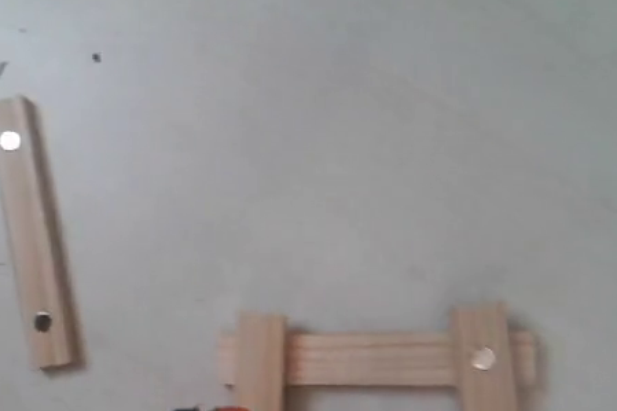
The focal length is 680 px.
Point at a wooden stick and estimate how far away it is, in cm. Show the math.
Position in the image: (15, 140)
Opposite edges: (9, 99), (58, 366)
Size in pixels = √((58 - 9)² + (366 - 99)²) = 271 px
True size ≈ 10.9 cm
Depth = focal length × true size / size in pixels = 680 × 10.9 / 271 = 27.4 cm
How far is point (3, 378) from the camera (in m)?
0.28
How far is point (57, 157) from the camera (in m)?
0.27
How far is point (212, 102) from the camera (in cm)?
25.9
